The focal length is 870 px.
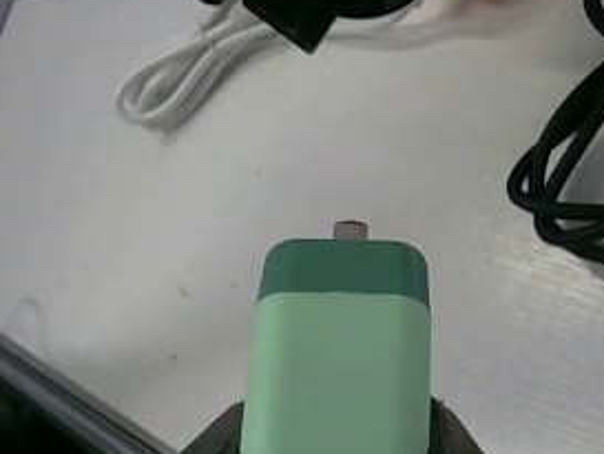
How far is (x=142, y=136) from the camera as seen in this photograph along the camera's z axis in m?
0.613

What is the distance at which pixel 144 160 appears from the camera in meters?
0.602

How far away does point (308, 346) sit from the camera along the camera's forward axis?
0.124 m

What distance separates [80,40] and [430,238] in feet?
1.368

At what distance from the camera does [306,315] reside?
0.127 metres

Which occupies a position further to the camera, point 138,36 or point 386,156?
point 138,36

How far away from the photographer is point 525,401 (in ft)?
1.141

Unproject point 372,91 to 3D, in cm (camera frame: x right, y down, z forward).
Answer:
(3.8, -7.1, 47.0)

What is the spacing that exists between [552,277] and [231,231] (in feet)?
0.704

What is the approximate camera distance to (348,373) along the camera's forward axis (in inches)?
4.77

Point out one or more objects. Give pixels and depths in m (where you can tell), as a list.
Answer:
- green charger block [339,401]: 0.119 m
- white cable [182,71]

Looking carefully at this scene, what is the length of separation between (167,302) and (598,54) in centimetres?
29.1

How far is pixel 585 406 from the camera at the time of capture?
329mm

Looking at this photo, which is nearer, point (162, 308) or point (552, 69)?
point (552, 69)

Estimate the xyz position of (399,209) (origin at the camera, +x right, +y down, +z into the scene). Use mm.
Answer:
(49, -8, 430)

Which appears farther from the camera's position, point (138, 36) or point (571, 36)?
point (138, 36)

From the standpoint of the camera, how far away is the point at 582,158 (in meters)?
0.367

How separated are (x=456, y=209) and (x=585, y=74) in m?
0.082
